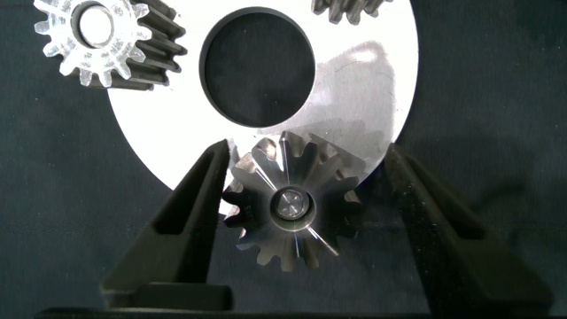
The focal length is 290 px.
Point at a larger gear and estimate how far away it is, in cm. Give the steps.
Position in the image: (290, 191)
Edge pixels: (229, 186), (348, 218)
Span in pixels = sqrt((348 - 229)**2 + (218 - 186)**2) = 123 px
True span ~ 4.6 cm
Distance = focal length * true span / span in pixels = 290 * 4.6 / 123 = 10.8 cm
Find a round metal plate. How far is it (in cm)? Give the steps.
Position in the image: (353, 112)
Edge pixels: (109, 94), (413, 94)
Span in pixels = 413 - 109 = 304 px
True span ~ 13.5 cm
Distance = focal length * true span / span in pixels = 290 * 13.5 / 304 = 12.9 cm
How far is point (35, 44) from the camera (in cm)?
13.4
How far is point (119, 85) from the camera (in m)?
0.110
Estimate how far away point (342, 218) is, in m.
0.105
